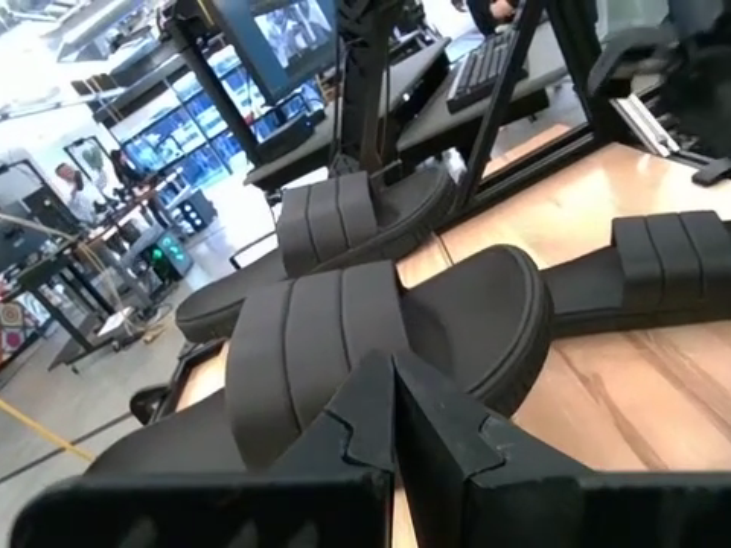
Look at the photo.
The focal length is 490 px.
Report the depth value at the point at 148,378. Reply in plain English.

The point at 148,378 lies at roughly 334 centimetres from the camera.

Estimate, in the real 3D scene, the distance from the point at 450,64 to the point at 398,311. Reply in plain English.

A string stretched from the point at 450,64 to the point at 398,311 would measure 134 centimetres.

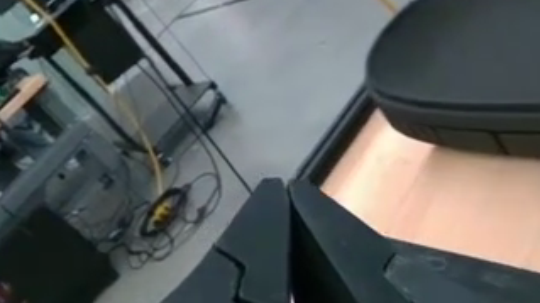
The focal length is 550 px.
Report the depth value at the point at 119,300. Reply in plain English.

The point at 119,300 lies at roughly 230 centimetres from the camera.

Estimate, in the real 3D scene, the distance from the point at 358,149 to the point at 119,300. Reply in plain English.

A string stretched from the point at 358,149 to the point at 119,300 would measure 202 centimetres.

